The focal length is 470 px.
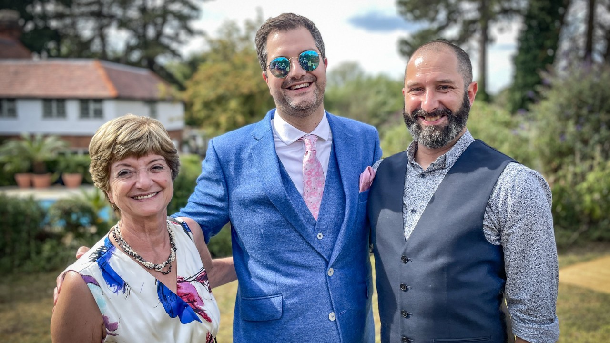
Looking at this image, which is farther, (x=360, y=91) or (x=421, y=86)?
(x=360, y=91)

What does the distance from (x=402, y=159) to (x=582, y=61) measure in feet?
42.3

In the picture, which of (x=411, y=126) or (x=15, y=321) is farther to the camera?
(x=15, y=321)

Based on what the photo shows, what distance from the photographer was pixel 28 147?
61.9 ft

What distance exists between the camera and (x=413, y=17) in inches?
1022

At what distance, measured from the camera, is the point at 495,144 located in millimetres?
8922

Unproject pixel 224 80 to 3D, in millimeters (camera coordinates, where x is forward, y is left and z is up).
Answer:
(16469, 2828, 3198)

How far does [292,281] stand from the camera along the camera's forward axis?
2.23 m

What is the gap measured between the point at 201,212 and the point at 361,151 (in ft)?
2.99

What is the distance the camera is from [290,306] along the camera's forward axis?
2.23m

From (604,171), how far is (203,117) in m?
13.1

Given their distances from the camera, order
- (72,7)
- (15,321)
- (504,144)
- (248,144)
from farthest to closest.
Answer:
(72,7) → (504,144) → (15,321) → (248,144)

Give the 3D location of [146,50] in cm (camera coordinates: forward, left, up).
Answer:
(3362, 1143, 872)

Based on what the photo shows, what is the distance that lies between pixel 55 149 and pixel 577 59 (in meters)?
19.3

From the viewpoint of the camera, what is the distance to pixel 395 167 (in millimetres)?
2299

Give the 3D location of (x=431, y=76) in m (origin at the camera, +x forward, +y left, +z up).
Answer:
(2.14, -0.58, 0.43)

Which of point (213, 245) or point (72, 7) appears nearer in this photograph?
point (213, 245)

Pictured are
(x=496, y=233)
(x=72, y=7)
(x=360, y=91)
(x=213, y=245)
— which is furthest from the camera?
(x=72, y=7)

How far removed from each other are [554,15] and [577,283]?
67.2 feet

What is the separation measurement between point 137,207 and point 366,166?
1201mm

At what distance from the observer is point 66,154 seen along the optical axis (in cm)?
2170

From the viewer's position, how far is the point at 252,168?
236cm

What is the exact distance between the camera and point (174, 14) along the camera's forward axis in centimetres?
3338
